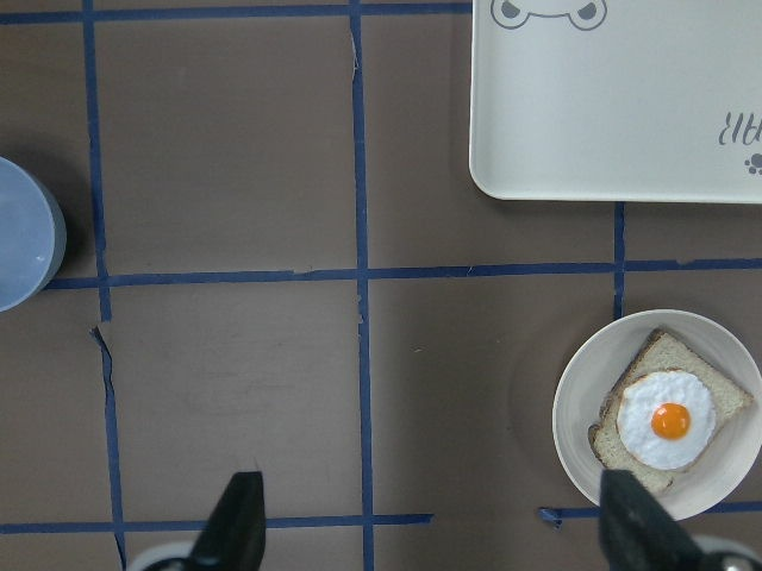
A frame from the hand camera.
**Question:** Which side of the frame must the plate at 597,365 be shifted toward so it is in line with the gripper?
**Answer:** left

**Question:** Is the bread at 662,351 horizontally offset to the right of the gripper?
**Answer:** Yep.

